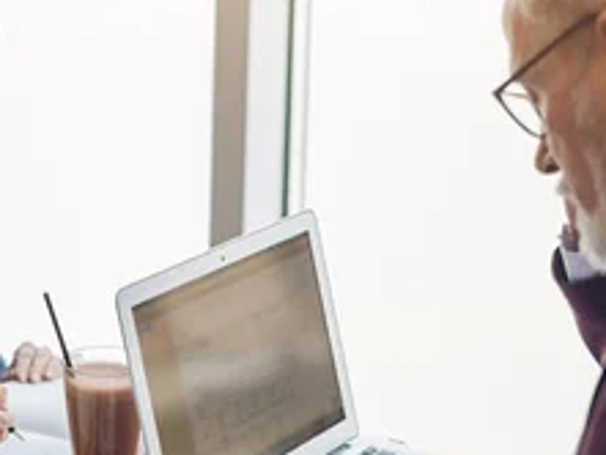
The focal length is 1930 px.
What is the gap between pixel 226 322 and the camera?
6.62ft

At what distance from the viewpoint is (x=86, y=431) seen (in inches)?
77.3

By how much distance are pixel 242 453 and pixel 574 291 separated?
0.38 m

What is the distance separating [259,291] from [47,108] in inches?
54.0

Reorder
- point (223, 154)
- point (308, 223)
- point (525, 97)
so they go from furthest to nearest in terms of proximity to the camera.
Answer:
point (223, 154), point (308, 223), point (525, 97)

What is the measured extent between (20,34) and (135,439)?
1500 millimetres

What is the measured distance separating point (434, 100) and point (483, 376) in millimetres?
446

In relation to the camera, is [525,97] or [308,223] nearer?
[525,97]

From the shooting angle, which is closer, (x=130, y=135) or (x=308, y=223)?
(x=308, y=223)

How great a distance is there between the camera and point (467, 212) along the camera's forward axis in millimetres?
3059

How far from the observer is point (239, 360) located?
6.67 feet

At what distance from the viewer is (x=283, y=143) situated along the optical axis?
310 cm

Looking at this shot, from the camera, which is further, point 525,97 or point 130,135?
point 130,135

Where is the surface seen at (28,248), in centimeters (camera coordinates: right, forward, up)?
(-49, 344, -4)

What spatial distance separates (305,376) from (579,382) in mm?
980

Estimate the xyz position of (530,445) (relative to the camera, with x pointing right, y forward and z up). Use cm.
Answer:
(36, 308, -34)

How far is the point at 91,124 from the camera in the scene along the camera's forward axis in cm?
332

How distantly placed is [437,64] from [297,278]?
95 centimetres

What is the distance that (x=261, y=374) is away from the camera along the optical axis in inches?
81.3

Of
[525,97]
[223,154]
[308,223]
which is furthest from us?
[223,154]

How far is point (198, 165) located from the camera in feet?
10.5

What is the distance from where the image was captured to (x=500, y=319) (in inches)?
120

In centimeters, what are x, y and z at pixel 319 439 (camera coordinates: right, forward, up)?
(2, 214, -23)
